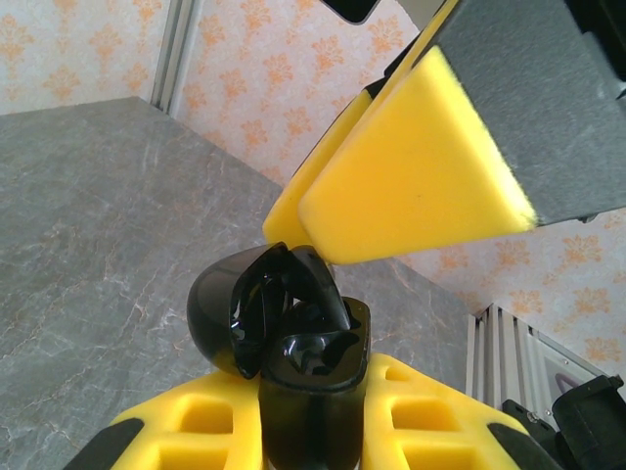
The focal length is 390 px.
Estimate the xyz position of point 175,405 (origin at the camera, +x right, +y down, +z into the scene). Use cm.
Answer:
(-2.3, 2.9, 6.5)

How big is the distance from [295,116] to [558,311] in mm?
558

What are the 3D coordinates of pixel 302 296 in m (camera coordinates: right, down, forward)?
(-0.001, 0.014, 0.092)

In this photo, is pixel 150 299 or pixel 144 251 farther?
pixel 144 251

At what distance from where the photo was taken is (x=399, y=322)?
526mm

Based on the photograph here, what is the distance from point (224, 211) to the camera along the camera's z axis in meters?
0.55

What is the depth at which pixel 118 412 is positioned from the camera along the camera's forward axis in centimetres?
29.6

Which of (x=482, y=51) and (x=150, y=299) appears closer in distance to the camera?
(x=482, y=51)

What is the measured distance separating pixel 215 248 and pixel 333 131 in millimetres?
387

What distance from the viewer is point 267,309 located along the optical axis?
0.273 feet

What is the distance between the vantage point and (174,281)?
0.42 m

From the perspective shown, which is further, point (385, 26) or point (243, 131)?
point (243, 131)

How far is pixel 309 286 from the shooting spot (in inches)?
3.55

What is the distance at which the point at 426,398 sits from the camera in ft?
0.23

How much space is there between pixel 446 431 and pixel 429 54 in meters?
0.06

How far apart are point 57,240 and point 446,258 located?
0.58m

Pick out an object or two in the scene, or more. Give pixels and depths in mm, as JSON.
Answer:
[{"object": "black charging case", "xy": [309, 362], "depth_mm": 79}]

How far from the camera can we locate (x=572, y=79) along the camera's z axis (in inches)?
2.55
